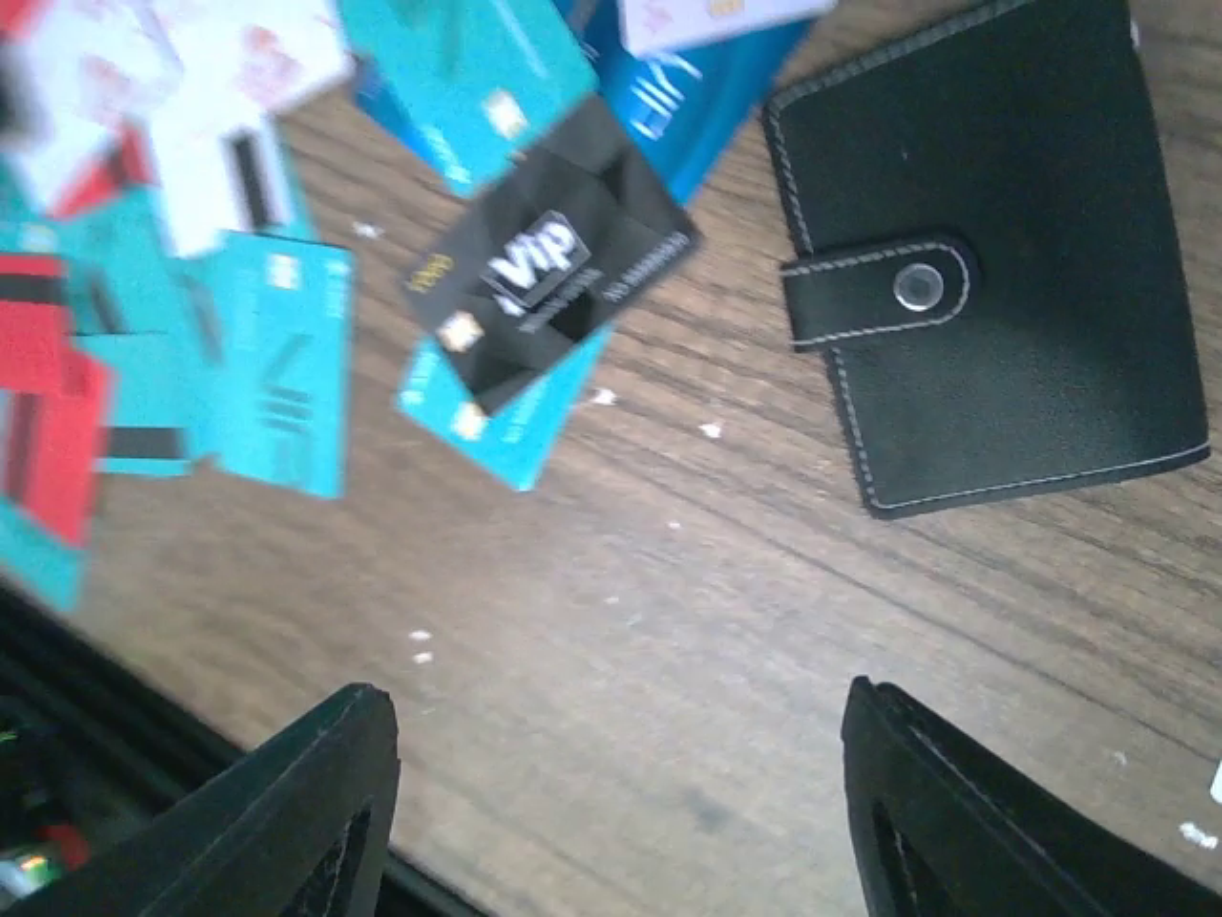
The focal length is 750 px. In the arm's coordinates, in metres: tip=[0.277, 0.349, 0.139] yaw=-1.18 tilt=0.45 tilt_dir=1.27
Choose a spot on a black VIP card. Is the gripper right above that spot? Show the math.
Black VIP card: at (556, 258)
Spot straight below the gripper: (771, 518)
Error right in the image: about -0.064 m
Error up in the image: about 0.073 m
Image right, in the arm's axes = (cos(yaw), sin(yaw)) = (cos(-1.18), sin(-1.18)) = (0.381, -0.925)
Image up, in the arm's axes = (-sin(yaw), cos(yaw)) = (0.925, 0.381)
Move = error right * image right + error up * image up = -0.064 * (0.381, -0.925) + 0.073 * (0.925, 0.381) = (0.043, 0.087) m
Goal = tip + move = (0.277, 0.349) + (0.043, 0.087) = (0.320, 0.436) m
Distance to move = sqrt(0.043^2 + 0.087^2) = 0.097 m
Lined up (within 0.02 m)? 0.097 >= 0.02, so no
